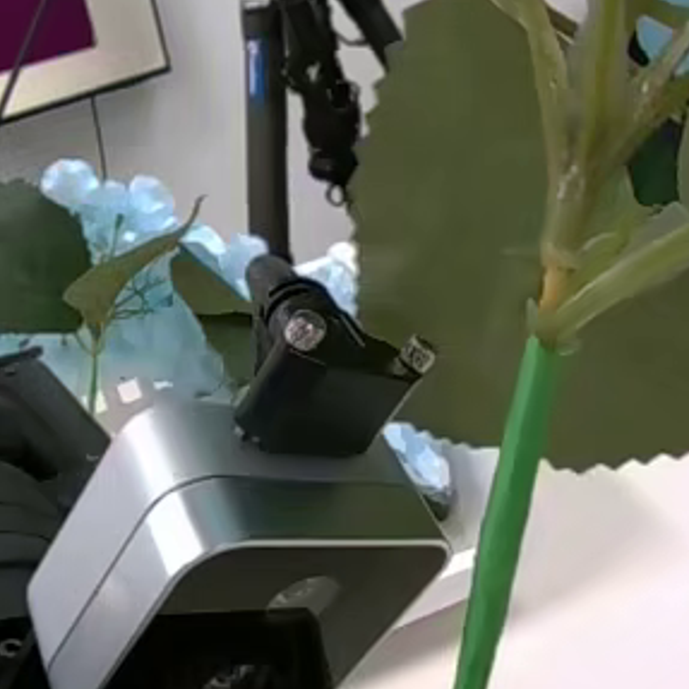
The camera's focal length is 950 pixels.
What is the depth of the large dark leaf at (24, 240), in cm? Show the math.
Actual span ≈ 8.9 cm
Opposite edges: (24, 183), (24, 332)
Span in the image = 332 - 183 = 149 px
Distance = focal length * actual span / span in the image = 950 * 8.9 / 149 = 56.7 cm
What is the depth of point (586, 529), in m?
0.562
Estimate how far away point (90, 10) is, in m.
1.738
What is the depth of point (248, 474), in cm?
11.4
